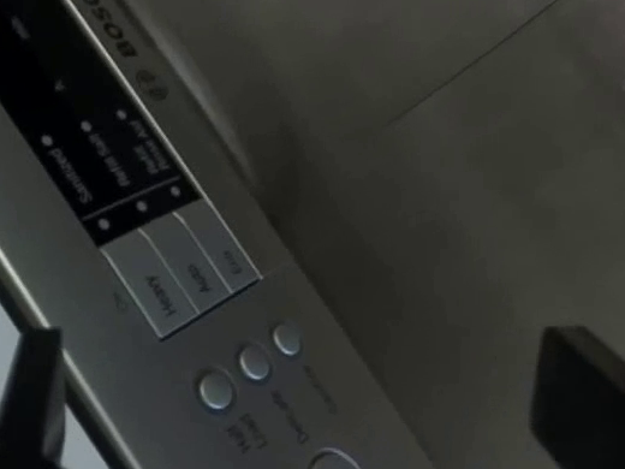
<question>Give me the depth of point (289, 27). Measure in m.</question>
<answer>1.056 metres</answer>
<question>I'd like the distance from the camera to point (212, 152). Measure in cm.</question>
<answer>27.5 centimetres</answer>
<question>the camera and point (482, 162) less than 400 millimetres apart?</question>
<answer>nope</answer>
